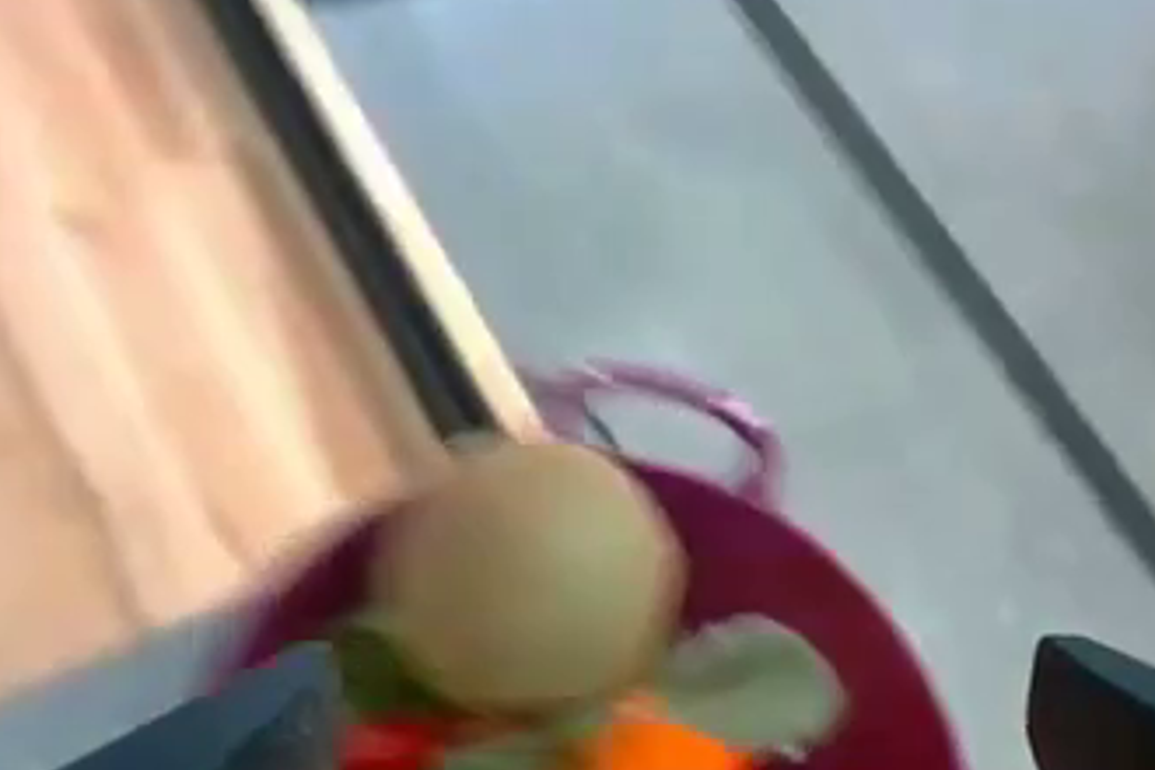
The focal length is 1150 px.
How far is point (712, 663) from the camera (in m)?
0.208
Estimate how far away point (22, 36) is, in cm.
49.4
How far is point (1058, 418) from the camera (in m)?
1.674
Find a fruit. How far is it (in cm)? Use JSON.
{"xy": [530, 554], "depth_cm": 18.7}
